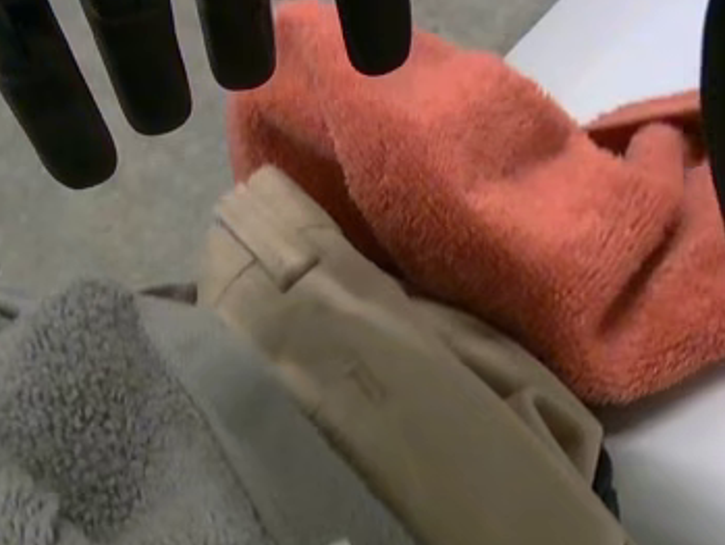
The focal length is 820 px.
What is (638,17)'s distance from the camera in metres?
0.520

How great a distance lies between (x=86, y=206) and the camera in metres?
0.562

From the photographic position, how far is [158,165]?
0.580 meters

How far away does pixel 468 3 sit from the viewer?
668mm

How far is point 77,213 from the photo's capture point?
56.0 cm
